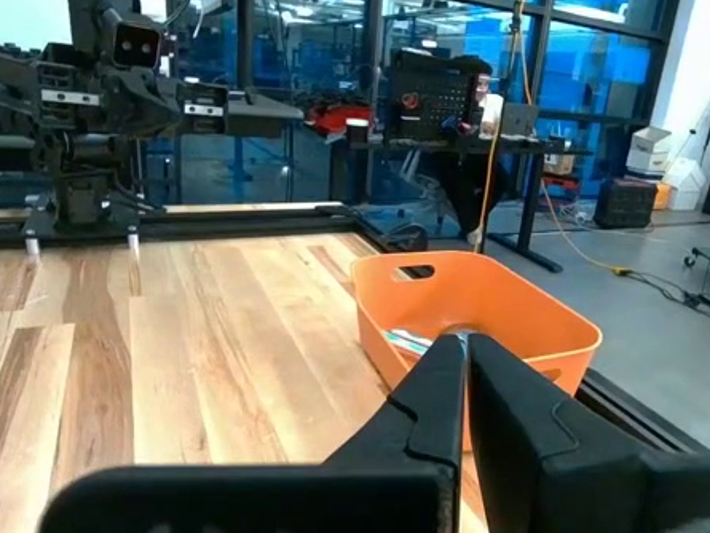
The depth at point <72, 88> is 51.5 centimetres.
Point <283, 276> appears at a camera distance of 63.4 centimetres.
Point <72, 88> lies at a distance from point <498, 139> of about 245.8 centimetres.
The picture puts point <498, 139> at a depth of 268.8 centimetres.
